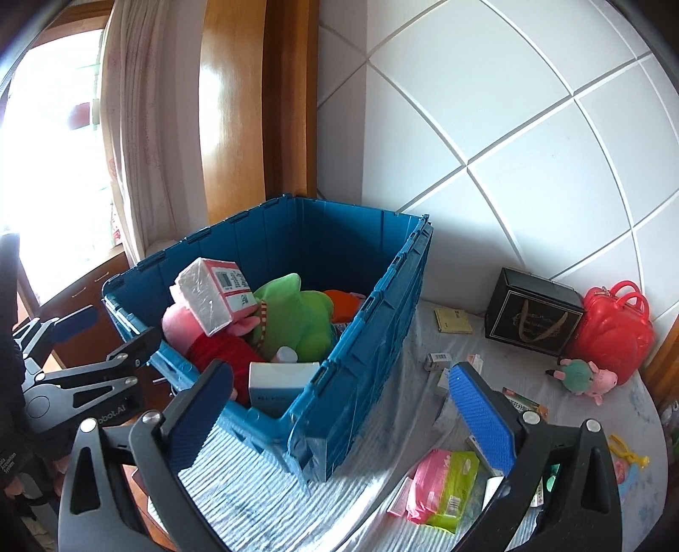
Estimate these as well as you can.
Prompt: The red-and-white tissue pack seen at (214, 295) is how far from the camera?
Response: Close to 0.269 m.

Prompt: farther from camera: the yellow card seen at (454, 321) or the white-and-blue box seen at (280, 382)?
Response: I'd go with the yellow card.

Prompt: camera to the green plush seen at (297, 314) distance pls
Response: That's 0.345 m.

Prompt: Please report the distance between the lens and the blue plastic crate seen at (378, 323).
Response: 0.269 m, roughly.

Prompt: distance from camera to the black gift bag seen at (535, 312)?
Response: The black gift bag seen at (535, 312) sits about 0.540 m away.

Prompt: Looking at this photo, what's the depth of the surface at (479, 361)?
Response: 0.476 m, roughly.

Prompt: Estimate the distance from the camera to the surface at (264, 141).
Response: The depth is 0.635 m.

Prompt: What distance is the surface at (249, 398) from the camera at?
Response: Roughly 0.247 m from the viewpoint.

